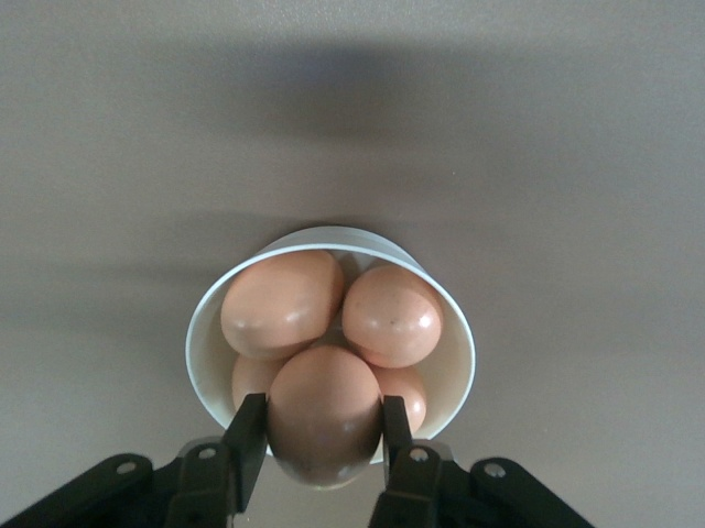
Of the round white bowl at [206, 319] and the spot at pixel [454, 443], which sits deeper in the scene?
The spot at pixel [454, 443]
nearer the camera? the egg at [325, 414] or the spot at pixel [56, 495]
The spot at pixel [56, 495]
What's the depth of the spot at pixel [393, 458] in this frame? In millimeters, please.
~120 millimeters
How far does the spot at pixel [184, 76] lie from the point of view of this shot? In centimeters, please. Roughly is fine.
~17 centimeters
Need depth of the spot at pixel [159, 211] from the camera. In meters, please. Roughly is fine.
~0.19 meters
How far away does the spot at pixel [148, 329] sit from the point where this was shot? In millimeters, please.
~224 millimeters
